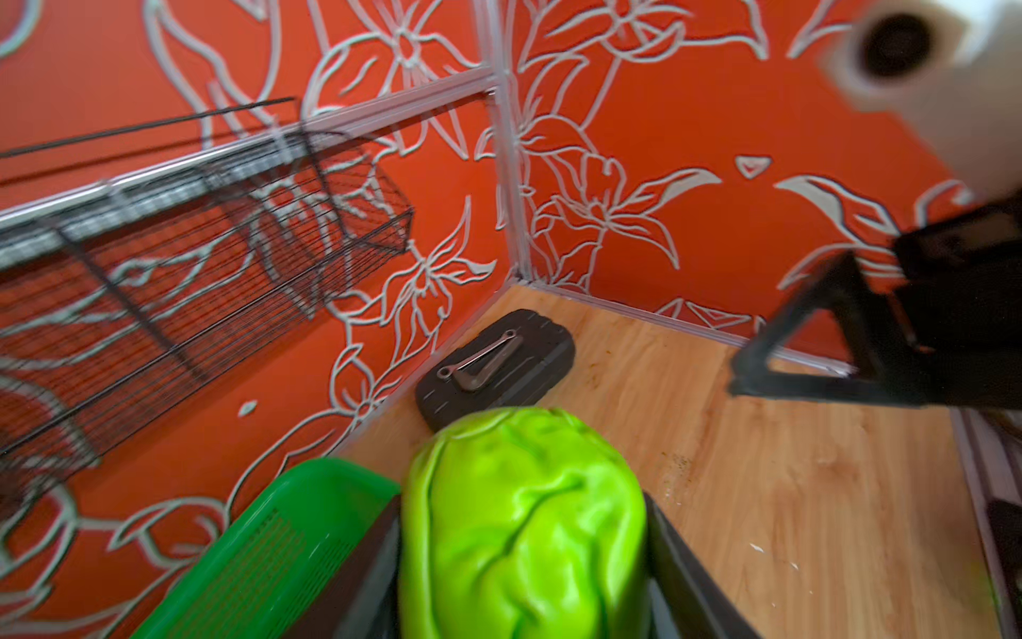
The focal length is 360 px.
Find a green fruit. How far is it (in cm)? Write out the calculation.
Pixel: (523, 507)
Edge pixels: (402, 523), (645, 523)
Size in the image = 645 - 402 = 243 px
Real size ≈ 5.4 cm
Depth = focal length · real size / size in the image = 360 · 5.4 / 243 = 8.0 cm
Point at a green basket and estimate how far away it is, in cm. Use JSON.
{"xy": [268, 566], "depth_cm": 39.8}
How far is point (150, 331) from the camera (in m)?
0.364
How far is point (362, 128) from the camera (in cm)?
47.4
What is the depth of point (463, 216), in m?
0.703
